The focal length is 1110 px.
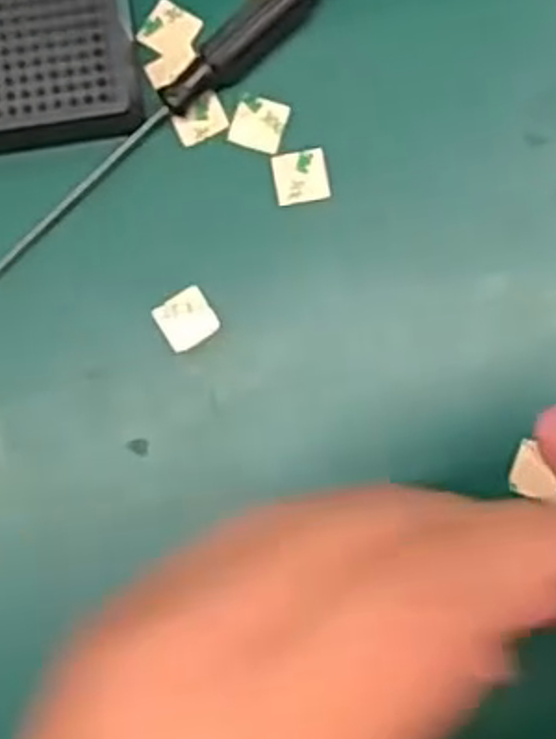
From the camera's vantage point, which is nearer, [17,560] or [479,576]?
[479,576]

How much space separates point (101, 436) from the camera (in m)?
0.332

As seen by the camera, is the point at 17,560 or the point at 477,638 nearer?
the point at 477,638

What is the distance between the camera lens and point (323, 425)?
32.7 centimetres

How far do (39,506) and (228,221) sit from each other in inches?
3.96

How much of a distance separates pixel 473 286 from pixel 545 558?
146 mm

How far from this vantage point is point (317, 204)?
33.1 cm

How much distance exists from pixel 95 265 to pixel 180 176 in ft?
0.121

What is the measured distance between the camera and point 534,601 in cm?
18.8

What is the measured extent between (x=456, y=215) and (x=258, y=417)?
0.084 metres

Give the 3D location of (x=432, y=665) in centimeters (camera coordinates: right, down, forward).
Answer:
(2.5, 4.7, 18.0)

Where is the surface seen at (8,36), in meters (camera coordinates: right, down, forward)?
(-0.080, -0.099, 0.327)

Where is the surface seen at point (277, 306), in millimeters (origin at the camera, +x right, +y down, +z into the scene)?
(0, -19, 331)

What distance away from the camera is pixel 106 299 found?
33.4 cm

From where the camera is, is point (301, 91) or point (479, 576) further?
point (301, 91)

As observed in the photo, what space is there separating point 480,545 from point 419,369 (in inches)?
5.58

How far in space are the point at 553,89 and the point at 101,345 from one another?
0.157 m

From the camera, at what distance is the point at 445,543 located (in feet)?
0.608

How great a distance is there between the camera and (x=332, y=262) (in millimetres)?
330

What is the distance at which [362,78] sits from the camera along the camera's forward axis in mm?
333

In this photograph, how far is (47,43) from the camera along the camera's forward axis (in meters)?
0.326
